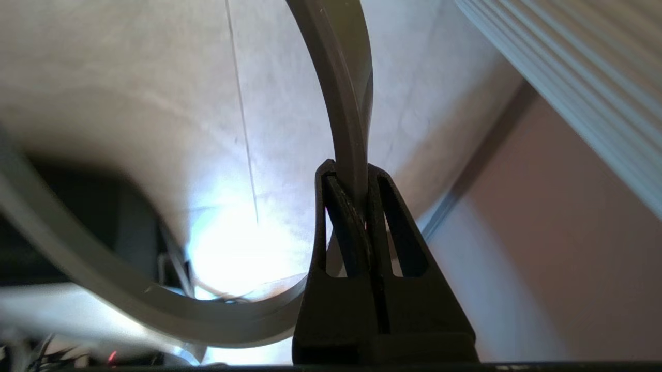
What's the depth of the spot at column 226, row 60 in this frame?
18 in

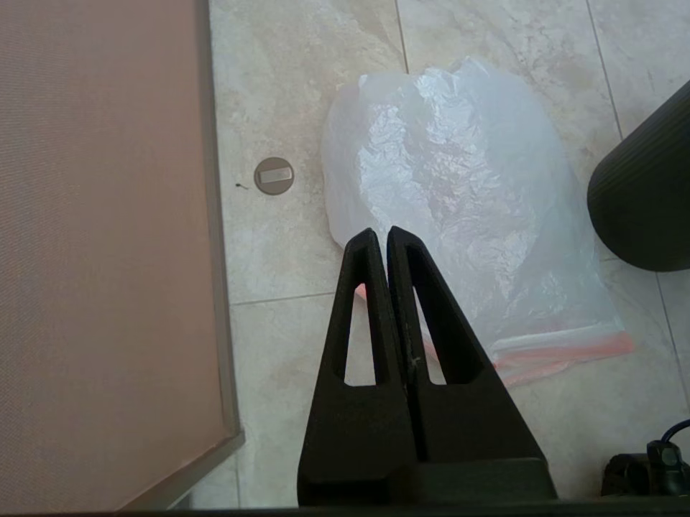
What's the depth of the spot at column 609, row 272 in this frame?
26 in

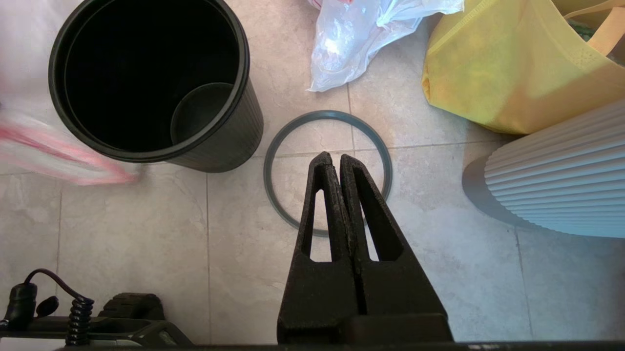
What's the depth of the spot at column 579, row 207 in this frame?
15 in

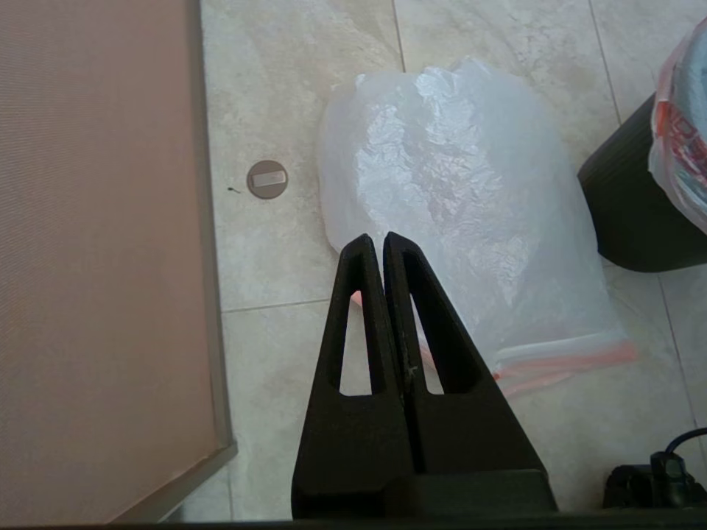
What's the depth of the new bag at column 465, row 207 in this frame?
22 in

